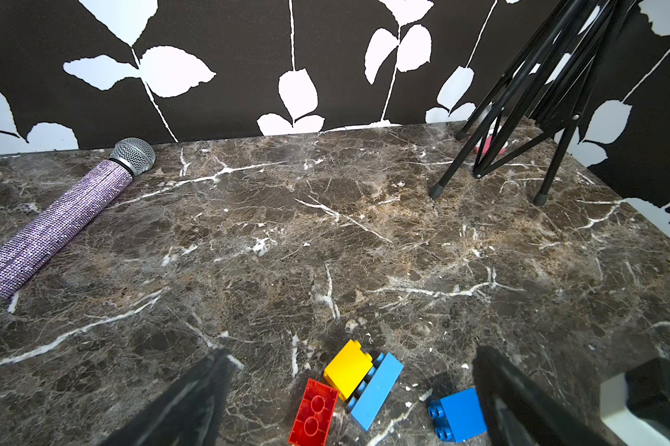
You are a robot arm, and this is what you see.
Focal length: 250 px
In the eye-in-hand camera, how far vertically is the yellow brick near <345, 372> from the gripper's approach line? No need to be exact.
Roughly 0.15 metres down.
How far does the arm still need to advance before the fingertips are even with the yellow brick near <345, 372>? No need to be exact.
0.09 metres ahead.
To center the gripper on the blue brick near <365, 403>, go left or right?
From what I can see, right.
